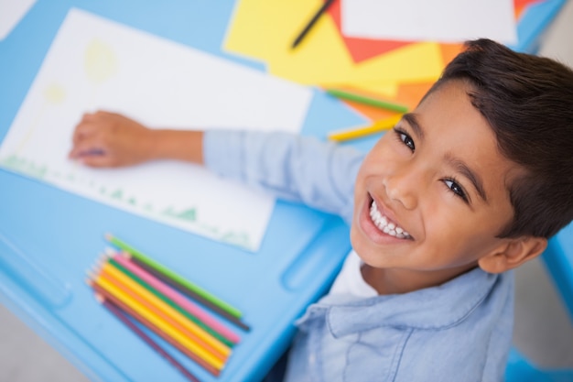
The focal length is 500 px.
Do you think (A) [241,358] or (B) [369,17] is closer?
(A) [241,358]

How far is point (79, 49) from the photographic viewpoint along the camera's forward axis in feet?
2.06

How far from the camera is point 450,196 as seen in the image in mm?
431

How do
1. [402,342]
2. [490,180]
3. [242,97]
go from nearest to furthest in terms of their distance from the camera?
[490,180] → [402,342] → [242,97]

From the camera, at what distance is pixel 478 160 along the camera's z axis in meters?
0.41

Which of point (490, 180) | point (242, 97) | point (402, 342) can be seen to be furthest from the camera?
point (242, 97)

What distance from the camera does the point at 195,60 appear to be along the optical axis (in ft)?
2.12

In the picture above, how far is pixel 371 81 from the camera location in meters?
0.67

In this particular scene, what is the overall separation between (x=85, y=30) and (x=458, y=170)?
49 centimetres

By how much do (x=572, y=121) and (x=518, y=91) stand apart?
0.05 meters

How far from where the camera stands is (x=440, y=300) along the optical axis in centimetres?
51

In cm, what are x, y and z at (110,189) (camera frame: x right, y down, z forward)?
(-20, 0, 57)

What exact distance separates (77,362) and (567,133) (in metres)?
0.49

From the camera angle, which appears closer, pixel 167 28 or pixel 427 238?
pixel 427 238

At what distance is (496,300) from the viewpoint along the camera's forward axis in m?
0.52

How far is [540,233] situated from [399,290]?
18cm

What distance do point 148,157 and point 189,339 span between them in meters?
0.21

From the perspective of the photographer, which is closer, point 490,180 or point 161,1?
point 490,180

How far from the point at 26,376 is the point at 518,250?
0.61 metres

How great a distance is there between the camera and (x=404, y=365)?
480 mm

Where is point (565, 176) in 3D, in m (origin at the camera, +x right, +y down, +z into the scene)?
(0.23, -0.01, 0.41)

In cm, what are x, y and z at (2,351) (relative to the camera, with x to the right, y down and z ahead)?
(-38, 21, 67)

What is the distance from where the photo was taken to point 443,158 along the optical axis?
42 centimetres
